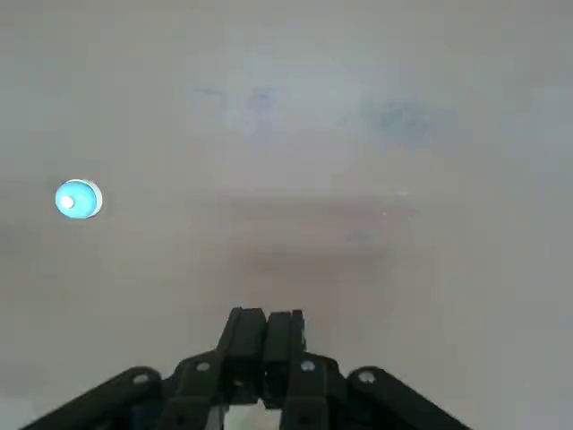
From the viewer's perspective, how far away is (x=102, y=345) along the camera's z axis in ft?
2.05

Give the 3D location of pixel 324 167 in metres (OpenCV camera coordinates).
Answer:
(0.055, -0.081, 0.544)

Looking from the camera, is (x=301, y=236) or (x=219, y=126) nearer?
(x=219, y=126)

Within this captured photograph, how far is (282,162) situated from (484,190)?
326mm

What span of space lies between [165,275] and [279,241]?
0.21 meters

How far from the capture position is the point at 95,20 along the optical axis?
1.645 ft

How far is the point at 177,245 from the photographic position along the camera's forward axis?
0.58 meters

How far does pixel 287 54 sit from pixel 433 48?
214 millimetres

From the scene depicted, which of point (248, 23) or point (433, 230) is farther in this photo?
point (433, 230)

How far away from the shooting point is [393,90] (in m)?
0.52

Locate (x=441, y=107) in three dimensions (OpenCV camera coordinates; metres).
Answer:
(0.231, -0.169, 0.521)

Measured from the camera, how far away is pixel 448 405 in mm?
646

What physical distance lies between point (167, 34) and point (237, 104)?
14.1 centimetres

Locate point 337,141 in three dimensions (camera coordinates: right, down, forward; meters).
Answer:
(0.075, -0.119, 0.535)

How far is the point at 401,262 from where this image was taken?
0.58 m

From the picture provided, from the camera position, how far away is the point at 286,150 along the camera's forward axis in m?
0.54

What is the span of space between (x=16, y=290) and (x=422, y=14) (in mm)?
797

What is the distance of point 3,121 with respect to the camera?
0.54m

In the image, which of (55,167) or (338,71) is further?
(55,167)

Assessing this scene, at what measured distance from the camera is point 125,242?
57.8cm

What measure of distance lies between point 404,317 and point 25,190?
2.197 ft
